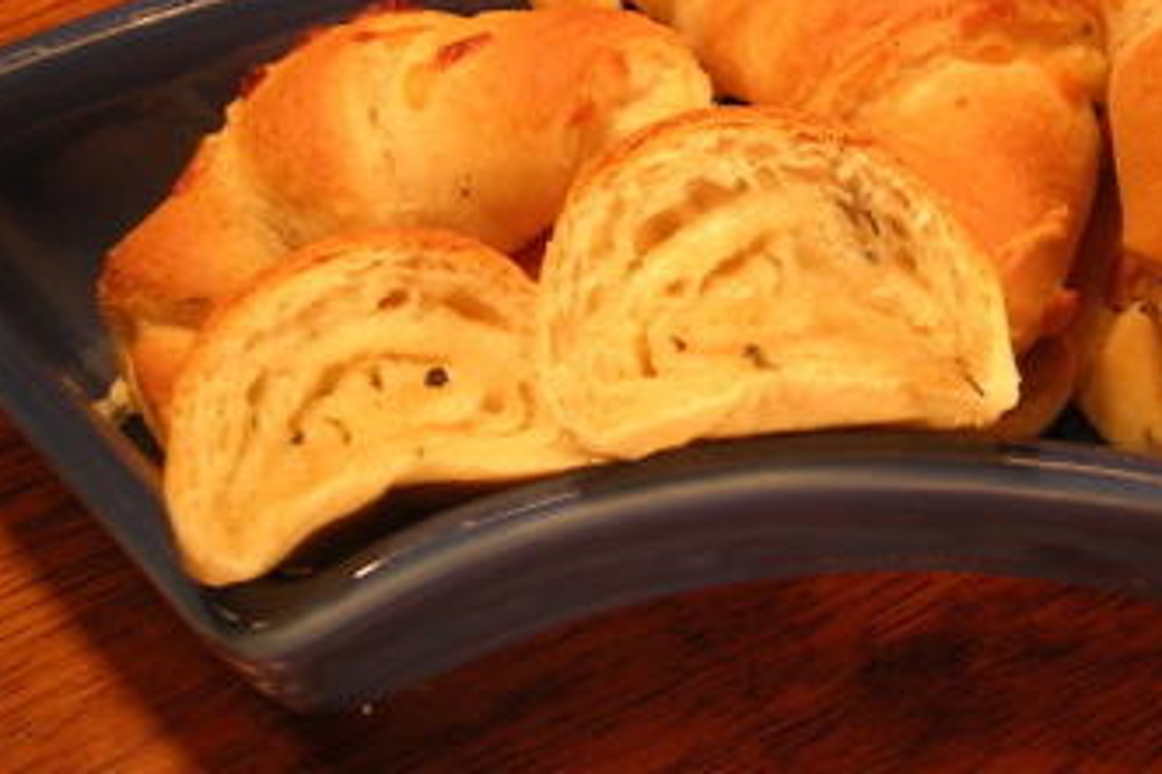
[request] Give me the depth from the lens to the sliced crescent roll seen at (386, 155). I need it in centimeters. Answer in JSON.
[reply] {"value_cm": 37.3}
